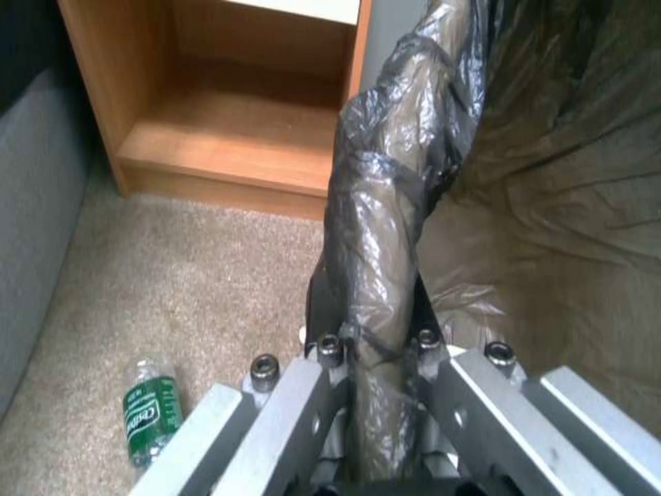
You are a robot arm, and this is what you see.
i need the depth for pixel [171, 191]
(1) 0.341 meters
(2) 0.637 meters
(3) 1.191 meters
2

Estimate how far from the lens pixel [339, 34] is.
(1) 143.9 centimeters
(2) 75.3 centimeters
2

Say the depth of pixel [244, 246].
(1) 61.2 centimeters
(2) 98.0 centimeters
1

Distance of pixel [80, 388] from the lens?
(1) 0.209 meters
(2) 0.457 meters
2

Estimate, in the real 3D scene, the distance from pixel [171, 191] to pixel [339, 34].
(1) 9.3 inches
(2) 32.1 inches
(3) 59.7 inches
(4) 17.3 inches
4

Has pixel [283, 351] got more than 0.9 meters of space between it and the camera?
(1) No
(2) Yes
1

